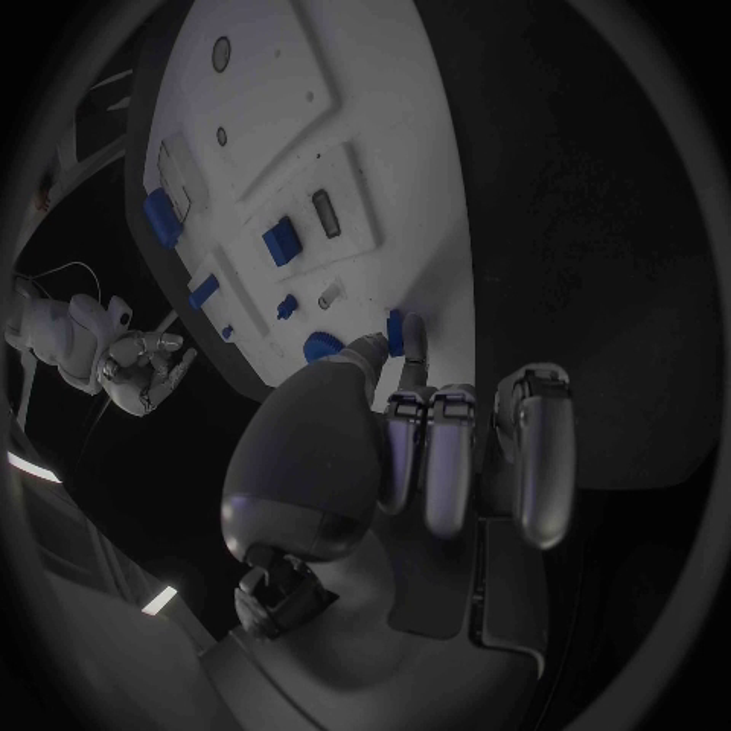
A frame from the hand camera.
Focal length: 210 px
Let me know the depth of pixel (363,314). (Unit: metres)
0.153 metres.
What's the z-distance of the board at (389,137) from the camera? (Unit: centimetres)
7.4 centimetres.
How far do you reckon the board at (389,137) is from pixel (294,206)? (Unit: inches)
2.6 inches.
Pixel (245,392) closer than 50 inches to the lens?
Yes.
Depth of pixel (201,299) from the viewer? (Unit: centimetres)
18.1 centimetres.
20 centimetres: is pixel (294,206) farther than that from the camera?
No.
